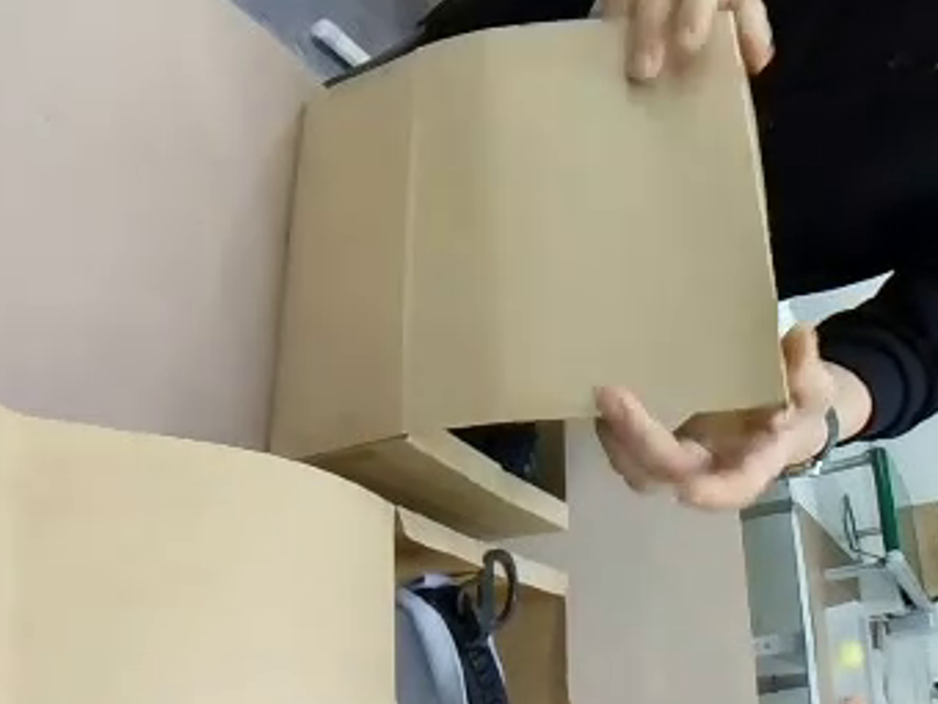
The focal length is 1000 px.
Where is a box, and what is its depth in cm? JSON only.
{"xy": [531, 227], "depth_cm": 47.9}
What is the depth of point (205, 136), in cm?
47.3
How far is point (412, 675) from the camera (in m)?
0.464
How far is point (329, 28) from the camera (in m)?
1.772
